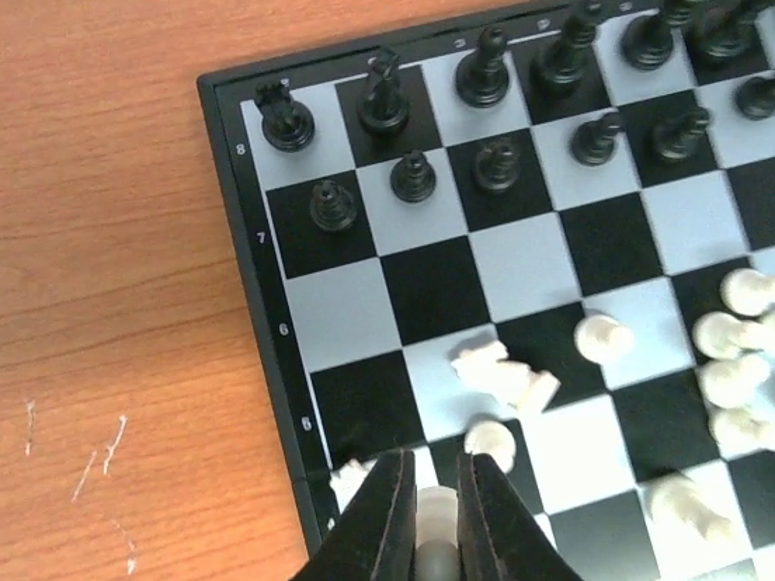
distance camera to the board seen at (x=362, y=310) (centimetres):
18
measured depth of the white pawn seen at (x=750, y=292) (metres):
0.18
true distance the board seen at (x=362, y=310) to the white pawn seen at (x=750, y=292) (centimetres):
13
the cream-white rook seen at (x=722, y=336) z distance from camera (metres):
0.18
